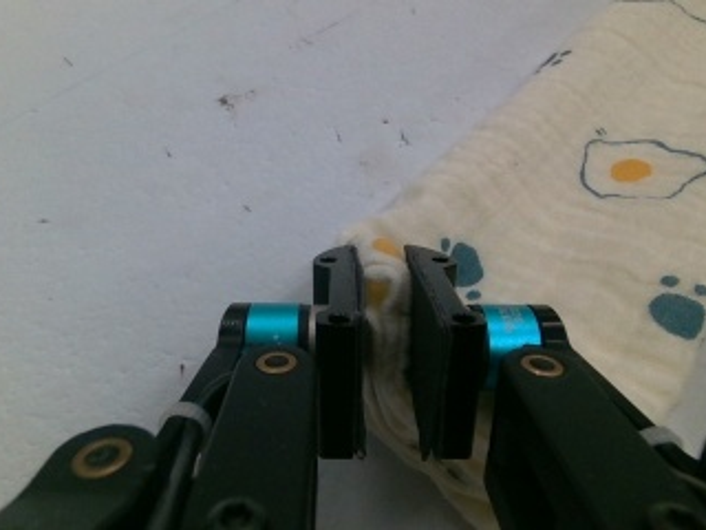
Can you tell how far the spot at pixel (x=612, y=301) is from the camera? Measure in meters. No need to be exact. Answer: 0.11 m.
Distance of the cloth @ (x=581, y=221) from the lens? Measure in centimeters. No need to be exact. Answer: 12 cm.
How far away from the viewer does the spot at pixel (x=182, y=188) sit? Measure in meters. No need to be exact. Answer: 0.14 m.
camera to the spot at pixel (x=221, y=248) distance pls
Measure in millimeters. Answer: 128 mm.
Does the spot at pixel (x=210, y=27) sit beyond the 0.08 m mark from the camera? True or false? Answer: True.
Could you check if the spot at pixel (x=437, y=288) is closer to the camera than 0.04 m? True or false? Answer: False.
